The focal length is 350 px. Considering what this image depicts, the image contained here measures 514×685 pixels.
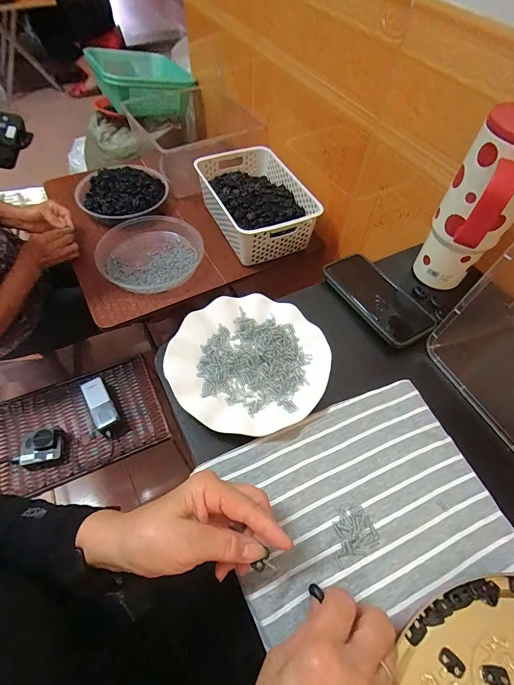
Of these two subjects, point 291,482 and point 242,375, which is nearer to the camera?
point 291,482

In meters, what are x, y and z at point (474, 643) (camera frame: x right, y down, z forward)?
(0.177, 0.246, 0.283)

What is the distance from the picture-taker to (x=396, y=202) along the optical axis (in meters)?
0.645

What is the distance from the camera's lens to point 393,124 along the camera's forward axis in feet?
1.958

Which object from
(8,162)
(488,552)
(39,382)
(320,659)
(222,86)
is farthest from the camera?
(222,86)

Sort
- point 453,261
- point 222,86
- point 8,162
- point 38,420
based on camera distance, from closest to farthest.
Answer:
point 453,261 < point 8,162 < point 38,420 < point 222,86

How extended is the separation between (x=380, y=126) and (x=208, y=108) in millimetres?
836

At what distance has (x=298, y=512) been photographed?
335 millimetres

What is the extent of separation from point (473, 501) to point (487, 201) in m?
0.302

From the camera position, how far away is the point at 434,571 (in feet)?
1.028

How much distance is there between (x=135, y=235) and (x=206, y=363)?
0.579 metres

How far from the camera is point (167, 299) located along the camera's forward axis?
0.765 m

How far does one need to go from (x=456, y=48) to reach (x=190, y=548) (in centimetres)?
65.2

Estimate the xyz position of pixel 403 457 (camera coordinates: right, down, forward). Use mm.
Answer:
(156, 122, 370)

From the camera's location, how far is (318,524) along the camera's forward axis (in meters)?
0.330

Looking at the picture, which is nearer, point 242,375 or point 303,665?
point 303,665

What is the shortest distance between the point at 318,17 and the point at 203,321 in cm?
63.5

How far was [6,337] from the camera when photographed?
31.75 inches

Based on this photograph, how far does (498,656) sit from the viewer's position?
0.279 meters

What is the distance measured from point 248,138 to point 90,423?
850 mm

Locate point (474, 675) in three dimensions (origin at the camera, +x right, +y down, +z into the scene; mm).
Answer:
(170, 260, 271)

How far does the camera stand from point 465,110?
0.482m

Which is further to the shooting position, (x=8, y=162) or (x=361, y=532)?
(x=8, y=162)
